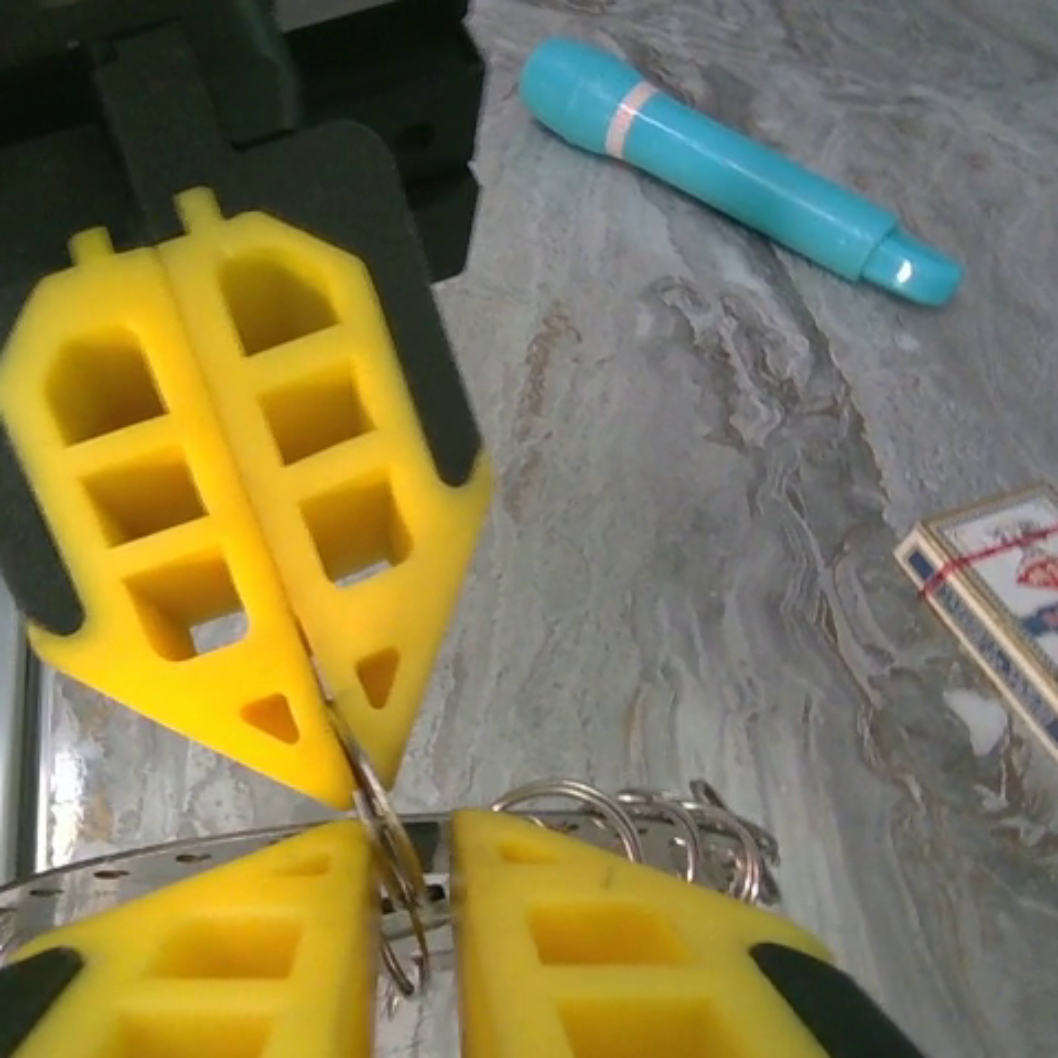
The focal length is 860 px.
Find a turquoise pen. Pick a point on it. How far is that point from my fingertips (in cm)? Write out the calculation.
Where the fingertips would meet: at (418, 855), depth ≈ 9.3 cm
Turquoise pen: at (732, 168), depth ≈ 40.1 cm
Forward = object depth - fingertip depth = 40.1 - 9.3 = 30.8 cm
Right of the fingertips ≈ 15.1 cm
Down from the fingertips ≈ -20.5 cm
Distance = √(forward² + right² + down²) = √(30.8² + 15.1² + (-20.5)²) = 40.0 cm
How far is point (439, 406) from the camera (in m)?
0.09
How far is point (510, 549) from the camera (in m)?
0.31
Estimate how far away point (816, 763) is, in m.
0.27
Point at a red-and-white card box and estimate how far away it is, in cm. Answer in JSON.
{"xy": [1017, 609], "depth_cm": 27.7}
